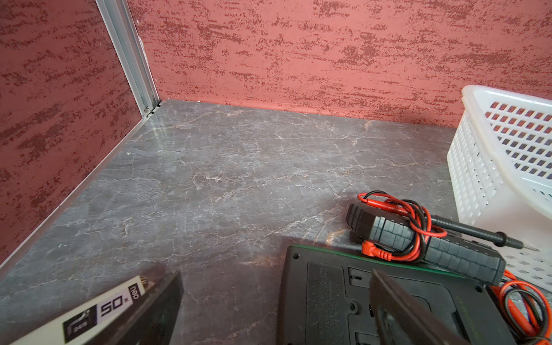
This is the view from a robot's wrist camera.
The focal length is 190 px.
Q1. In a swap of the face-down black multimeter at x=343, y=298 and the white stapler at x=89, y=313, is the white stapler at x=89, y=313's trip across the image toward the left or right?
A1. Right

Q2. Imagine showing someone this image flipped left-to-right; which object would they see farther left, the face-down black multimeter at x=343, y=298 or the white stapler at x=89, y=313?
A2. The face-down black multimeter

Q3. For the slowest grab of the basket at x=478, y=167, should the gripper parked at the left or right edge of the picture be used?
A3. Left

